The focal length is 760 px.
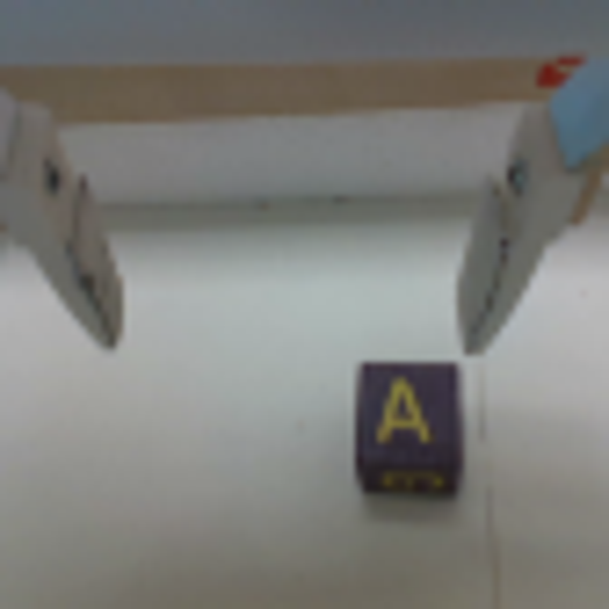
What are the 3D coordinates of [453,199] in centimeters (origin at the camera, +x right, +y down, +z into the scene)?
(6.0, -4.5, 32.3)

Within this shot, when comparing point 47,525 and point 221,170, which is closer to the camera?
point 47,525

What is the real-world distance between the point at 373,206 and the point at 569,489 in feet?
0.45

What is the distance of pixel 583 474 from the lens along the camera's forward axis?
0.26 metres

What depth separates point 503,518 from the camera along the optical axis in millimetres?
258

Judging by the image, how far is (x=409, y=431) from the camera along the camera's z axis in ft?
0.80

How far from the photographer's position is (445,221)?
12.51 inches

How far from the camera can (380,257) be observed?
12.33 inches

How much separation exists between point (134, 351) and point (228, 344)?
3.8 cm

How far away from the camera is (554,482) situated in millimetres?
263

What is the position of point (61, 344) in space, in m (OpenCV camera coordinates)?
(-0.101, 0.016, 0.311)

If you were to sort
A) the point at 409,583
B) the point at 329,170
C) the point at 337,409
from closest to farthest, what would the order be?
the point at 409,583 → the point at 337,409 → the point at 329,170

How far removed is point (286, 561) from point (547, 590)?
8.5 cm

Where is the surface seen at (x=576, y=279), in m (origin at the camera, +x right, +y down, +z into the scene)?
(0.103, -0.010, 0.299)

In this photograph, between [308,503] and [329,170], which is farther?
[329,170]

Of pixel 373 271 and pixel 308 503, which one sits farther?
pixel 373 271

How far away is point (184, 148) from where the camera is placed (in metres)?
0.32

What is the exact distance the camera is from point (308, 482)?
0.27 metres

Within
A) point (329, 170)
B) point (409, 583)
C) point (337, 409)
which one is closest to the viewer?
point (409, 583)

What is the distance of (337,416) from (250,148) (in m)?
0.12

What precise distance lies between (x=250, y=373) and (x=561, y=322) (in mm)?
120

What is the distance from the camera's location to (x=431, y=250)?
312mm
